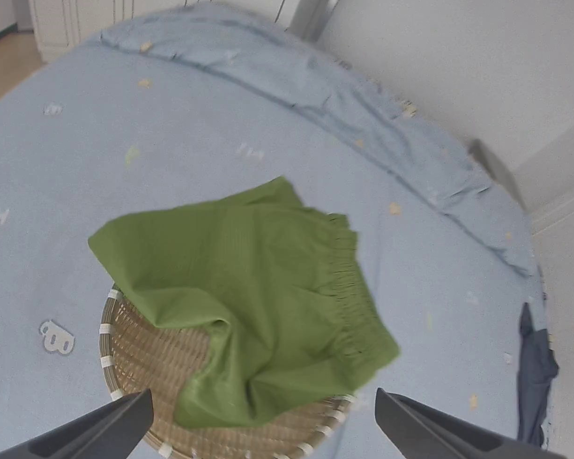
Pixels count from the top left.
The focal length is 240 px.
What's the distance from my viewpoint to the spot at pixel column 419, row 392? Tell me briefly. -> Estimated at 32.9 cm.
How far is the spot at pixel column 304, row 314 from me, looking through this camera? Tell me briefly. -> About 25.1 cm from the camera.
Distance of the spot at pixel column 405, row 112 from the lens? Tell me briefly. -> I'd say 78.0 cm.
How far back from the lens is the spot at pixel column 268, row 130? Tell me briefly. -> Its depth is about 49.5 cm.
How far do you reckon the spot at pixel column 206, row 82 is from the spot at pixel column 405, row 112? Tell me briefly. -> That's roughly 64.1 cm.
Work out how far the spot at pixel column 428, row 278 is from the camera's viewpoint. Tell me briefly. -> Roughly 46.9 cm.
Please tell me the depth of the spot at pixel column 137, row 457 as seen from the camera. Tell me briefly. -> Roughly 15.7 cm.
